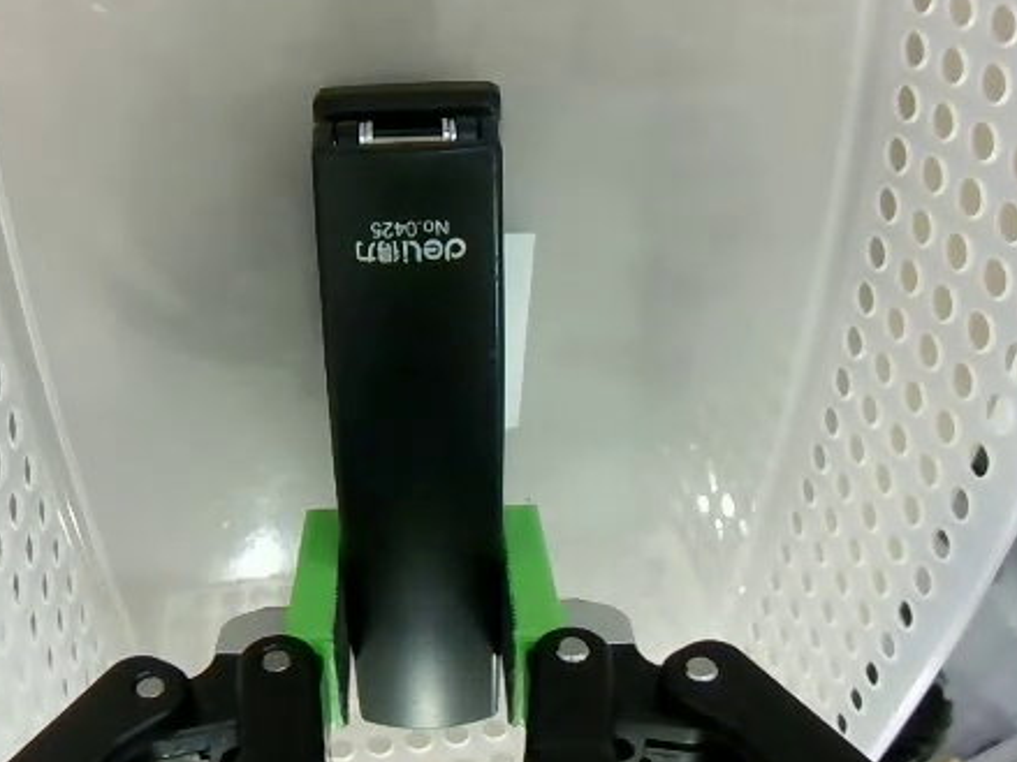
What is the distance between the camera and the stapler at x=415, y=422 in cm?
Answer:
13.5 centimetres
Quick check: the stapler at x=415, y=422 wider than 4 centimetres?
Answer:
nope
